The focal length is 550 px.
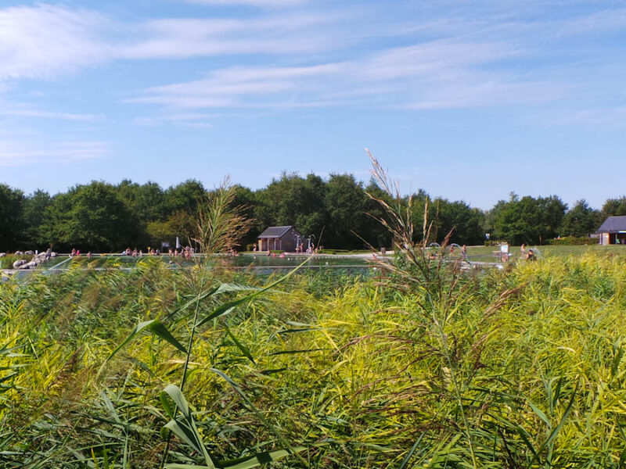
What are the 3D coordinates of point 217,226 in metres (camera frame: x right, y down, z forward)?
(-0.40, -0.03, 2.30)

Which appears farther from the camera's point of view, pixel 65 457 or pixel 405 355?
pixel 405 355

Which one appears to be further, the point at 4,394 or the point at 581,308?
the point at 581,308

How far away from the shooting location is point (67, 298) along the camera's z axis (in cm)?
615

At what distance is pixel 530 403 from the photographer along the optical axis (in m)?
2.17

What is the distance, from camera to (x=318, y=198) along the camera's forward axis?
66.3m

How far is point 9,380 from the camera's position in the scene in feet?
9.46

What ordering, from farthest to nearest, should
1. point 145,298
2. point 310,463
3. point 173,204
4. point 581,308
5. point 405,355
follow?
point 173,204, point 145,298, point 581,308, point 405,355, point 310,463

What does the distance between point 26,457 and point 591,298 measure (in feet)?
16.2

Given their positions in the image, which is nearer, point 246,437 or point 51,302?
point 246,437

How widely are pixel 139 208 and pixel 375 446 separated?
6675 cm

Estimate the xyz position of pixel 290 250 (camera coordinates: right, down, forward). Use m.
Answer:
(-2.44, 1.76, 59.91)

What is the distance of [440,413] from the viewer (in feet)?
8.12

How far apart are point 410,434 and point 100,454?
1.30m

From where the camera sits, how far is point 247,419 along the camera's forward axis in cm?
242

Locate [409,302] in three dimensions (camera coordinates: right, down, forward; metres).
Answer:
(0.82, 0.58, 4.65)

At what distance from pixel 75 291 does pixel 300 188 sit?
58145mm

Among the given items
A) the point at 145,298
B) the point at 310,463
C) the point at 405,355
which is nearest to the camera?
the point at 310,463

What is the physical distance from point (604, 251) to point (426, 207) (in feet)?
55.7

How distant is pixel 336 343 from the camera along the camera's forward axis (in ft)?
11.6

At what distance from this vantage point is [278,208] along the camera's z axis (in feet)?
214

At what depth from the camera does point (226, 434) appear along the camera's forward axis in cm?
239

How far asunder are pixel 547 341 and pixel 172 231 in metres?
51.3
